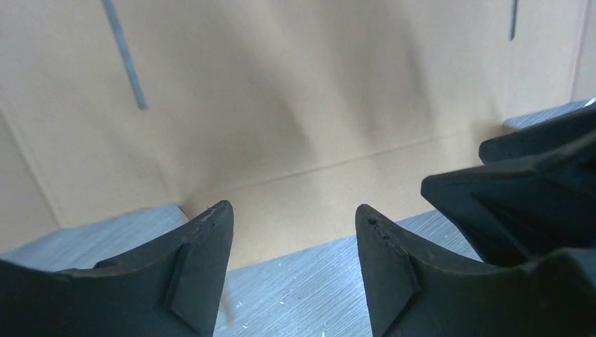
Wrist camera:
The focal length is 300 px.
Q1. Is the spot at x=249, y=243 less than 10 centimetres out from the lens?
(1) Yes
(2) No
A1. 2

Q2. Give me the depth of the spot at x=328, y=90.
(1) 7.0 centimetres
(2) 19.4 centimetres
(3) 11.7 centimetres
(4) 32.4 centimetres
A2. 2

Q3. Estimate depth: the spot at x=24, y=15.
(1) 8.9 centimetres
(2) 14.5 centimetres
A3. 2

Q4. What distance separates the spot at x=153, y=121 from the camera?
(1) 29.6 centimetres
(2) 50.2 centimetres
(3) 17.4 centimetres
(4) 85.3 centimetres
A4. 3

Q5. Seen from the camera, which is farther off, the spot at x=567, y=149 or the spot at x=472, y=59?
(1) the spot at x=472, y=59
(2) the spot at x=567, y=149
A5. 1

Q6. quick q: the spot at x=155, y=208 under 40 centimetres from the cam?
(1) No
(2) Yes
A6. 2

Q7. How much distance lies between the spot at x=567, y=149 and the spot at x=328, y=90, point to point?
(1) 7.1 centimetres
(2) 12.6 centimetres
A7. 2

